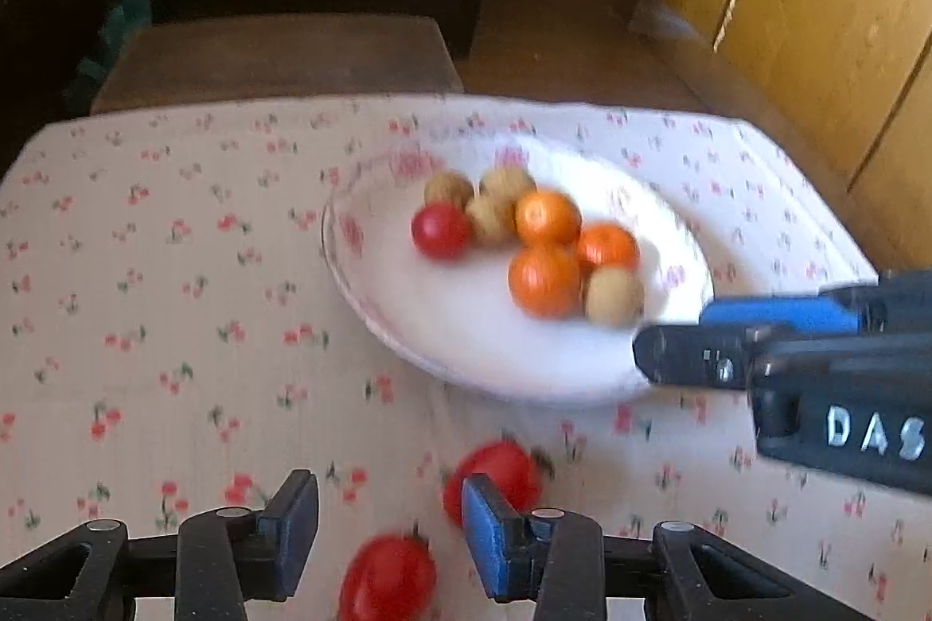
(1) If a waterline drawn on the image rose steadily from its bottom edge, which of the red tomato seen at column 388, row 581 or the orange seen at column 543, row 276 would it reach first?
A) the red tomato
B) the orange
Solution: A) the red tomato
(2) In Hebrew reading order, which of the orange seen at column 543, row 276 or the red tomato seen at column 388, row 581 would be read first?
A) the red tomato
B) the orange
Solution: B) the orange
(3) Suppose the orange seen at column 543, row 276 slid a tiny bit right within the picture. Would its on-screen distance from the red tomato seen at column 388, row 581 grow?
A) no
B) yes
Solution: B) yes
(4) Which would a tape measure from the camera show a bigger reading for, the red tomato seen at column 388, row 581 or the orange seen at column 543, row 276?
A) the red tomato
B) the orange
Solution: B) the orange
